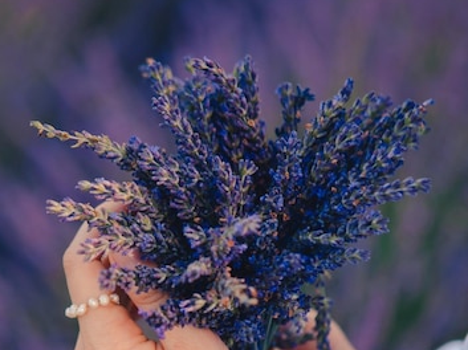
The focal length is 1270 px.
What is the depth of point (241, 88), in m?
0.566
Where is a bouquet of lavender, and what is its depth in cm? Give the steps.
Pixel: (247, 210)
Edges: (104, 289), (426, 110)
Size in pixels = sqrt((426 - 104)**2 + (289 - 110)**2) = 368 px
True size ~ 16.0 cm
Depth = focal length * true size / size in pixels = 1270 * 16.0 / 368 = 55.2 cm
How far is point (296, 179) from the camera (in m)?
0.550
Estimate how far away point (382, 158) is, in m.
0.540
